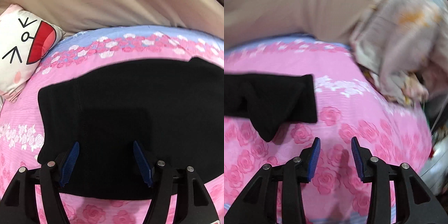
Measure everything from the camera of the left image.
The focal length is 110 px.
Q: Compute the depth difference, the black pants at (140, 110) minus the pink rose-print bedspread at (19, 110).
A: about -9.1 centimetres
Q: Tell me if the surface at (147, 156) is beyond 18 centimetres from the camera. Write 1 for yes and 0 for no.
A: 0
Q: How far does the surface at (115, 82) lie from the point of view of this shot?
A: about 14.8 centimetres
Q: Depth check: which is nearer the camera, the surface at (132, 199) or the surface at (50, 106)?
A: the surface at (132, 199)
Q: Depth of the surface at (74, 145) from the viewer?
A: about 10.1 centimetres
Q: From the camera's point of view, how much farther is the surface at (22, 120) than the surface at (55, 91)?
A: about 5.0 centimetres
